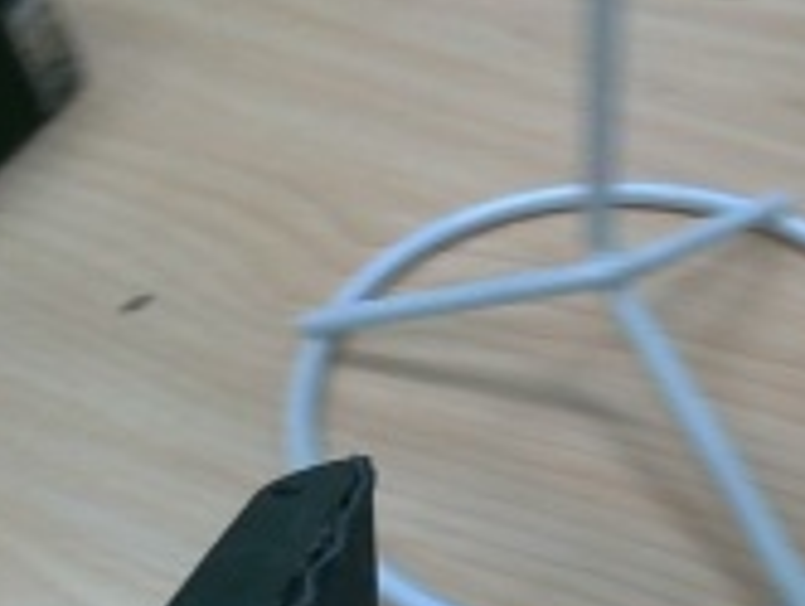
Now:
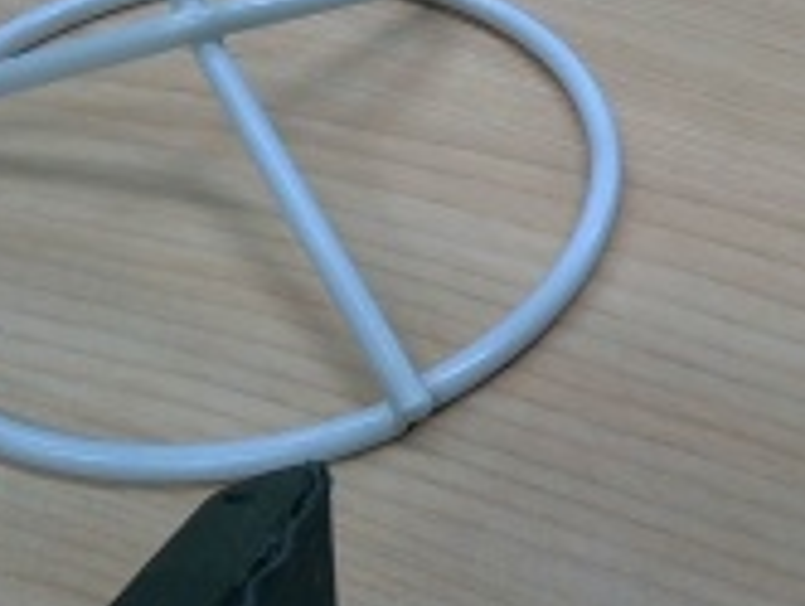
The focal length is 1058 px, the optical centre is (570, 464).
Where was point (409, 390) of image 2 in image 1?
[804, 602]
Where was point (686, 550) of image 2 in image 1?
out of view
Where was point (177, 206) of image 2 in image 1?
[562, 413]
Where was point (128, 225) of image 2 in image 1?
[524, 430]
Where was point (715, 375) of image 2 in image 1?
out of view
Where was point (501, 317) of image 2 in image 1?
out of view
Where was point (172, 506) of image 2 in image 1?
out of view
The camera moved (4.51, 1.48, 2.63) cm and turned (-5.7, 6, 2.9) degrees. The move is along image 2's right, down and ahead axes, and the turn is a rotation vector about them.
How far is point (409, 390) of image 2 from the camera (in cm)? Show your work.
In image 1: (804, 602)
Lens distortion: small
Corrected for the turn = (804, 602) rotated by (5.7, -6, -2.9) degrees = (693, 486)
Parallax in x = 693 - 409 = 284 px
Pixels from centre = 693 - 570 = 123 px
Depth = (focal length × move right - pixels from centre × move ahead) / parallax = (1058 × 4.51 - 123 × 2.63) / 284 = (4771.58 - 323.49) / 284 = 4448.09 / 284 = 15.7 cm
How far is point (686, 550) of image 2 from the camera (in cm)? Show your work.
In image 1: out of view, so can't triangulate
Estimated depth ≈ 14.9 cm
